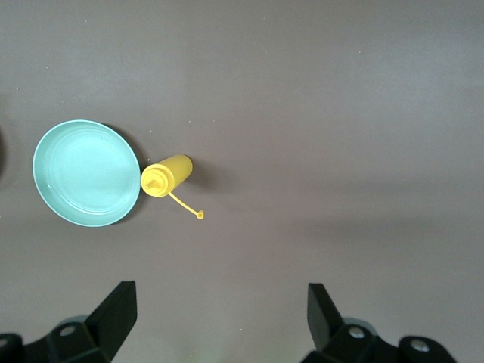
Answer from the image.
The gripper must shift which way to line up with the yellow squeeze bottle seen at x=162, y=177, left or right? Reply in plain English.
Answer:
Left!
Determine, in the wrist camera frame, whether the TCP must shift up or down to point straight at the yellow squeeze bottle seen at x=162, y=177. Reply in plain English.
Answer:
Move up in the image.
Question for the scene: gripper goes 10 centimetres ahead in its facing direction — is the yellow squeeze bottle seen at x=162, y=177 still beyond it? Yes or no?
Answer:
yes
